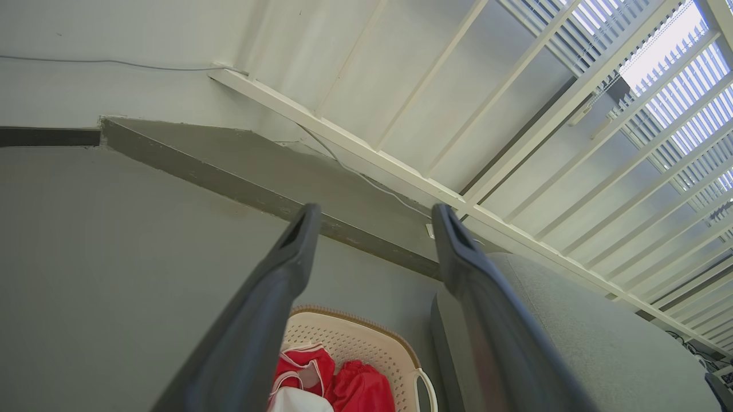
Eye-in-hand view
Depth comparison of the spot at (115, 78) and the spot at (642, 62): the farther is the spot at (642, 62).
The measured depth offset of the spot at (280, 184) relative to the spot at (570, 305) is 20.2 centimeters.
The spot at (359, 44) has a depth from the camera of 66.9 centimeters.
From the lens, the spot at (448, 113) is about 102.2 centimeters away.
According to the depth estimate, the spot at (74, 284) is 42.3 centimeters from the camera.
